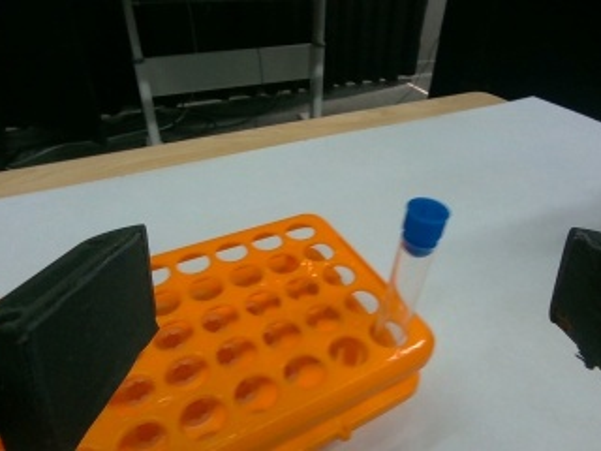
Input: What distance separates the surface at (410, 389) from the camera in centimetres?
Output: It's about 20.1 cm away.
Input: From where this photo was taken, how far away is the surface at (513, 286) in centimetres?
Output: About 28.8 cm from the camera.
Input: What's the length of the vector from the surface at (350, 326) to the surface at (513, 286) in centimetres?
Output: Looks like 15.8 cm.
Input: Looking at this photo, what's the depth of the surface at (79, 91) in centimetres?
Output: About 149.1 cm.
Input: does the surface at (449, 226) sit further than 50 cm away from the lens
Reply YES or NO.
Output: NO
